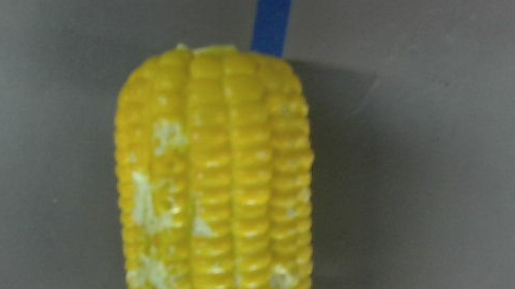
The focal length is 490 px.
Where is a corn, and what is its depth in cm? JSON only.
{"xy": [214, 157], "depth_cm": 10.4}
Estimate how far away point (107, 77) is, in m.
0.150
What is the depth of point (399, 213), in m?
0.153
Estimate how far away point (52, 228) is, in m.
0.157
